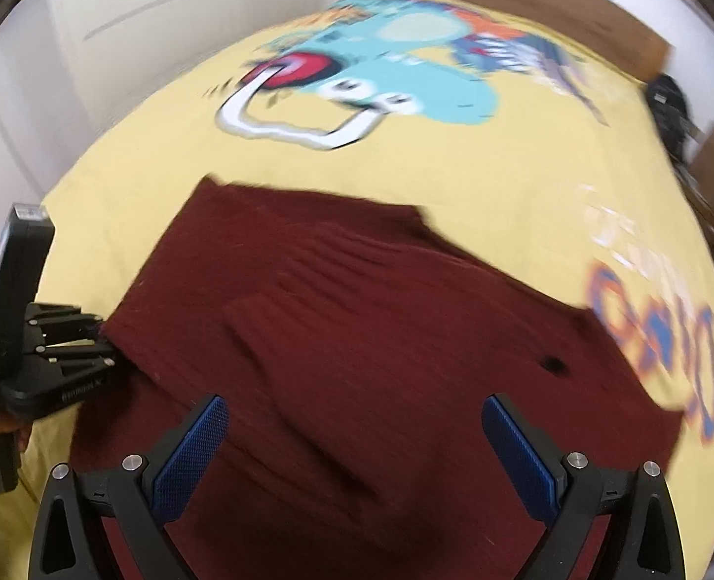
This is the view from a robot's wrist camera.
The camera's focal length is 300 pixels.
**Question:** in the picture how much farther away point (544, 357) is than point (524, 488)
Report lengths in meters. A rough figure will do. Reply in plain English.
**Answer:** 0.12 metres.

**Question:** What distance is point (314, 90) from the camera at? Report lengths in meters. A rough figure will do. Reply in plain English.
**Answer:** Roughly 0.39 metres.

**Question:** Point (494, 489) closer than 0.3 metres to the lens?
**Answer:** Yes.

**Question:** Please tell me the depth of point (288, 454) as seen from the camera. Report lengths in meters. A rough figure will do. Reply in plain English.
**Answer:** It's 0.16 metres away.

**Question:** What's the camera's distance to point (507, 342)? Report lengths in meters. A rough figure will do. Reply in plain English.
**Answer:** I'd say 0.19 metres.

